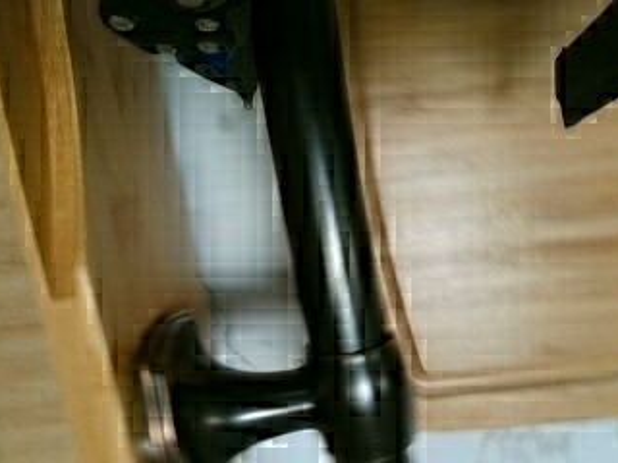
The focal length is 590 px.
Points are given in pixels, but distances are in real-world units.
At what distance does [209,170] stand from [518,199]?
0.386 ft

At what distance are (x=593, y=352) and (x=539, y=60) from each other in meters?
0.110

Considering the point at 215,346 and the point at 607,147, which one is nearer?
the point at 607,147

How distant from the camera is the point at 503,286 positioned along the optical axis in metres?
0.226

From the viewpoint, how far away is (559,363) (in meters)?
0.231

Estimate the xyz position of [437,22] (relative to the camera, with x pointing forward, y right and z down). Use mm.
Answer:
(213, 45, -74)

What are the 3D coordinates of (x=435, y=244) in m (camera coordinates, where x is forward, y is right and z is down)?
(0.223, 0.047, 0.005)

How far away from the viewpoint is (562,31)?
21.3 centimetres

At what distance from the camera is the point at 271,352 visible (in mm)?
245

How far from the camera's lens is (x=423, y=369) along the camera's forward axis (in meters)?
0.230

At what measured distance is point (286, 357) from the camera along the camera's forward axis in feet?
0.807

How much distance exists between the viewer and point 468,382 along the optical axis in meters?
0.231

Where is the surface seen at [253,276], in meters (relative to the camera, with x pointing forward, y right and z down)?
(0.241, -0.022, 0.018)

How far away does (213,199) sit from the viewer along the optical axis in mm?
237

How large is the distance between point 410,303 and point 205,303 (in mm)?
82

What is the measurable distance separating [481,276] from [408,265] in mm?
28

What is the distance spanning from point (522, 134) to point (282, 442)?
0.510 ft

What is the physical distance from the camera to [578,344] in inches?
9.03

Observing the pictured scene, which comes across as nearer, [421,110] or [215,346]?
[421,110]

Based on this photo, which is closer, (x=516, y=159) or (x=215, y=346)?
(x=516, y=159)
